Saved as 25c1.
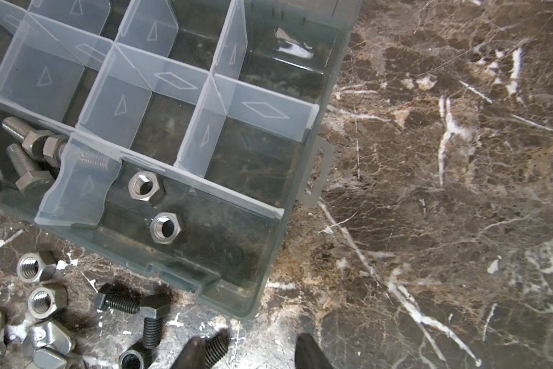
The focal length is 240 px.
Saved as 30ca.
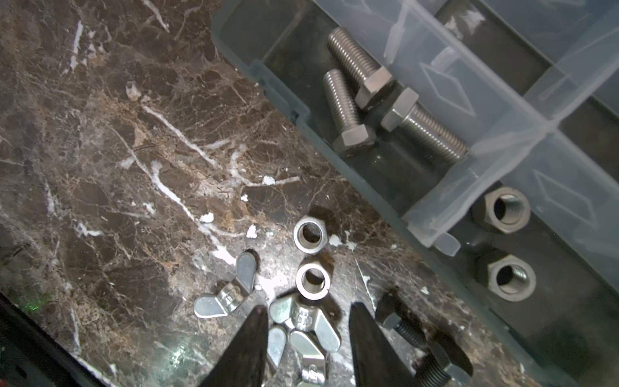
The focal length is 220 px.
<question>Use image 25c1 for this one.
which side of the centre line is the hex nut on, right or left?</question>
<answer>left</answer>
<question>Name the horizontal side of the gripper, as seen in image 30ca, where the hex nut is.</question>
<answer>right</answer>
